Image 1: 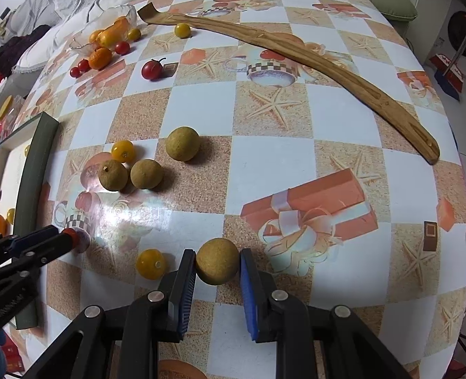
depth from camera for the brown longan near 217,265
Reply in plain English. The depth is 10 centimetres.
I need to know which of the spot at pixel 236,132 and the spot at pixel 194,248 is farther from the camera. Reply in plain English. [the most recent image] The spot at pixel 236,132, by depth.
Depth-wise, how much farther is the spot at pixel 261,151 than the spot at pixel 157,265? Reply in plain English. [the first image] 3 centimetres.
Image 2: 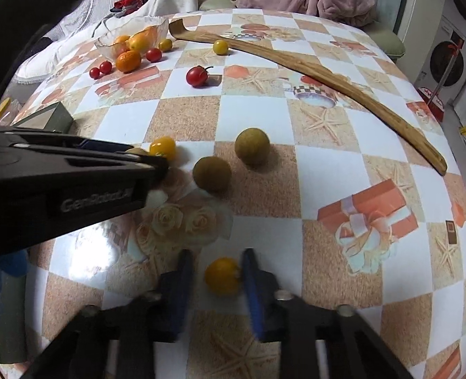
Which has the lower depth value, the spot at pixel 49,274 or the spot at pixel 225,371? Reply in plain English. Going with the spot at pixel 225,371.
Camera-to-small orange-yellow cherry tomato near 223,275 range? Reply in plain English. Roughly 11 centimetres.
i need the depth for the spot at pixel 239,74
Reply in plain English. I'd estimate 22 centimetres.
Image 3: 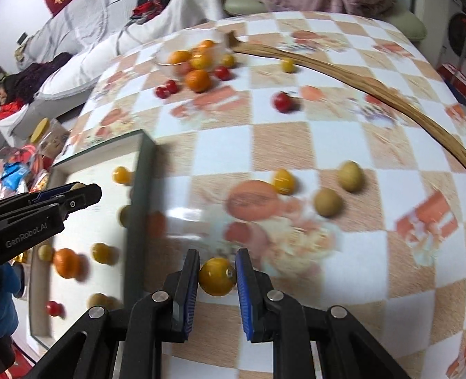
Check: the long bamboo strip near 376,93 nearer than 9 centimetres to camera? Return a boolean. false
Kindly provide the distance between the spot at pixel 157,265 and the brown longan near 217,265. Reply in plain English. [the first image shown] My estimate is 5 centimetres.
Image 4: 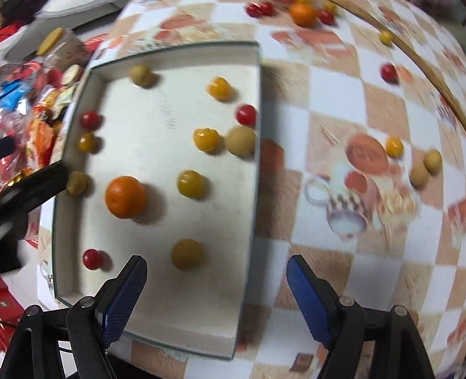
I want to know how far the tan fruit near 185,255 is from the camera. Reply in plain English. Close to 16 centimetres.
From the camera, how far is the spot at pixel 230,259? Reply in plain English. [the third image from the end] Roughly 11 centimetres.
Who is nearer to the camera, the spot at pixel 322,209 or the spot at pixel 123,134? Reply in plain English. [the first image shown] The closer one is the spot at pixel 322,209.
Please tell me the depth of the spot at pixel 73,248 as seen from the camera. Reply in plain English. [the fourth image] 19 centimetres, roughly.
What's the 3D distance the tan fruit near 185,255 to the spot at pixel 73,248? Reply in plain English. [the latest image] ~16 centimetres
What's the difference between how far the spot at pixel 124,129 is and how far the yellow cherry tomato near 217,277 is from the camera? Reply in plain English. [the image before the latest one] Roughly 19 centimetres farther from the camera.
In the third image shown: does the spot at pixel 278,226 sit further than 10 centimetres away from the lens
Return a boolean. true
